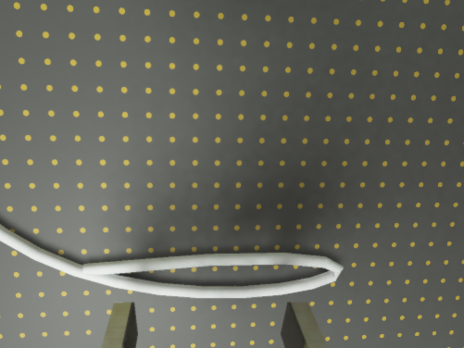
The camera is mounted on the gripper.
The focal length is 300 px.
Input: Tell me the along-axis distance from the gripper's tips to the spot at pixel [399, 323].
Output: 3.2 cm
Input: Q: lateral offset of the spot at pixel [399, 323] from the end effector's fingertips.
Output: 11.7 cm to the right
